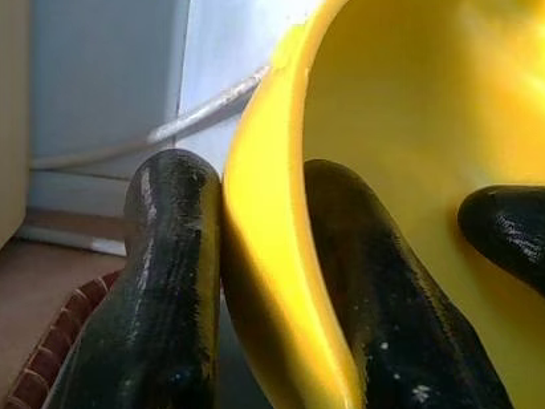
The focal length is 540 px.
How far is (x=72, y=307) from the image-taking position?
0.323 meters

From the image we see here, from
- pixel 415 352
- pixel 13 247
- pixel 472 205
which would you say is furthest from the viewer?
pixel 13 247

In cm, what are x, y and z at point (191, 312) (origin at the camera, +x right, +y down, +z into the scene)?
(-0.9, 1.2, 5.9)

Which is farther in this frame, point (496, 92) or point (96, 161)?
point (96, 161)

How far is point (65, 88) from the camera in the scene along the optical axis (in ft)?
1.346

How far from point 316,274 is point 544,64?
0.410ft

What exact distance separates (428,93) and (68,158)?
0.348m

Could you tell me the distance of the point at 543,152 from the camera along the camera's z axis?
159mm

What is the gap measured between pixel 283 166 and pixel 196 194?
17mm

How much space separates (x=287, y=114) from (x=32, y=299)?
300 millimetres

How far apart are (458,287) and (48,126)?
1.199ft

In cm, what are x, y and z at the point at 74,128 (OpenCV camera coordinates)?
(-16.1, -6.2, 42.1)

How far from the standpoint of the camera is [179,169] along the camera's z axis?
87 millimetres

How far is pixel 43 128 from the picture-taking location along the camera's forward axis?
418mm

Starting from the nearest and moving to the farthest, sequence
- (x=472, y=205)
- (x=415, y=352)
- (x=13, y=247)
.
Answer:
1. (x=415, y=352)
2. (x=472, y=205)
3. (x=13, y=247)

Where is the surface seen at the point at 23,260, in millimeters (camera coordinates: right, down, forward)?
(-173, 39, 360)

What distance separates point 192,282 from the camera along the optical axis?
63mm

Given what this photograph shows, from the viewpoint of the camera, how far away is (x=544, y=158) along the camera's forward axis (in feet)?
0.520

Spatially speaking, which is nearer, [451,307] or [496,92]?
[451,307]

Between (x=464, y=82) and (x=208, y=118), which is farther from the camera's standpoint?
(x=208, y=118)

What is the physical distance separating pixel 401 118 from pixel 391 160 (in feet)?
0.039

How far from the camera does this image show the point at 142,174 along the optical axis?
0.293 feet

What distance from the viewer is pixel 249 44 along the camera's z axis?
0.413m
